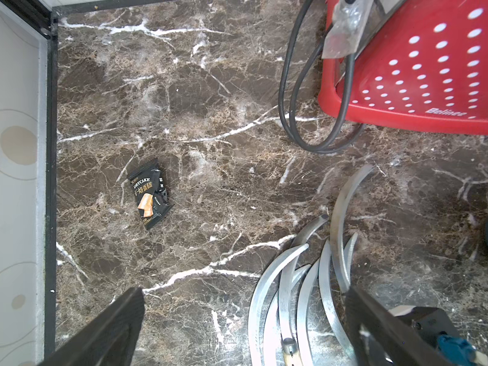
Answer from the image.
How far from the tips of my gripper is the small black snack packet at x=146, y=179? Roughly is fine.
0.23 m.
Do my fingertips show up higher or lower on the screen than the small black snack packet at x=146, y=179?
Lower.
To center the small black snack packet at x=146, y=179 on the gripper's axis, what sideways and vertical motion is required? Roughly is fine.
0.13 m to the left / 0.03 m down.
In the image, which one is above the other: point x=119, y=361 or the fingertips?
The fingertips.
